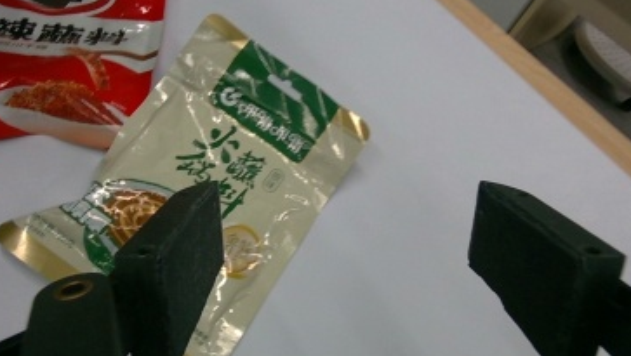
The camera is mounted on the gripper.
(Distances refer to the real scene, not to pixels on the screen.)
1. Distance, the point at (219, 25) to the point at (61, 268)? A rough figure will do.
17 cm
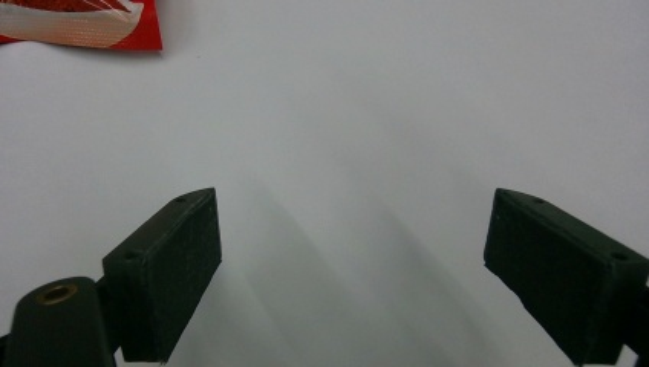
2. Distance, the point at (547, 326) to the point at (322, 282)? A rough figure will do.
7 cm
